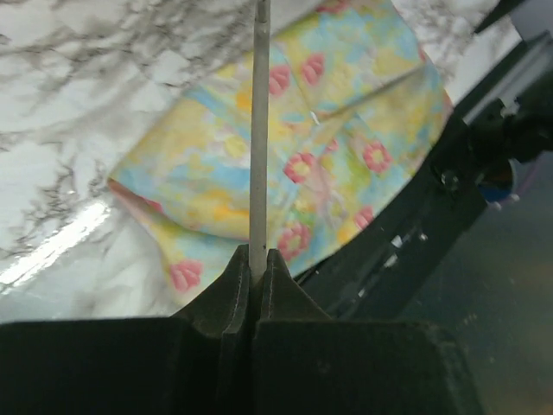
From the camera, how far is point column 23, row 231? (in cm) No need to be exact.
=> Estimated at 30 cm.
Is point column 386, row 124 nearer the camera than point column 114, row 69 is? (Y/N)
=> N
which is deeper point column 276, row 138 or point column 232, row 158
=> Point column 276, row 138 lies farther out.
